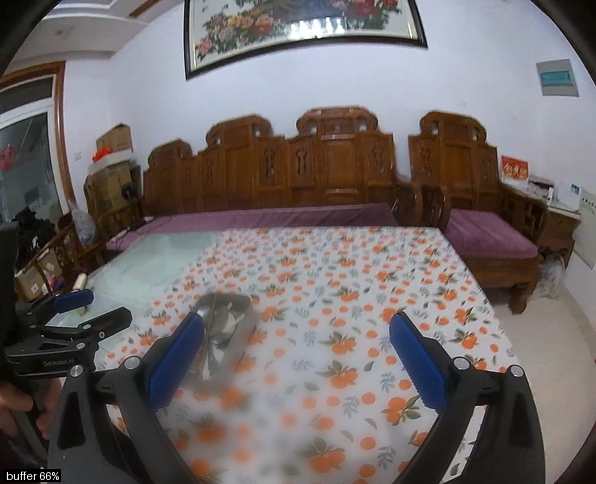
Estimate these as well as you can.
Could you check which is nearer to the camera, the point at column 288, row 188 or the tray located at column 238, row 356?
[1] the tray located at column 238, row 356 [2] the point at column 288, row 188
1
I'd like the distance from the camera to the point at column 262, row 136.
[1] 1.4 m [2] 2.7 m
1
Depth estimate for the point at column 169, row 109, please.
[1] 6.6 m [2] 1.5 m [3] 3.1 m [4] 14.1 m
2
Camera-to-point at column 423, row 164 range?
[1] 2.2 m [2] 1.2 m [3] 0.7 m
2
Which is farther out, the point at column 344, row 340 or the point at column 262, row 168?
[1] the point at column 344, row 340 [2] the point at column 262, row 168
2
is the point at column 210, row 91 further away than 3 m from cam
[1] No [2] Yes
1
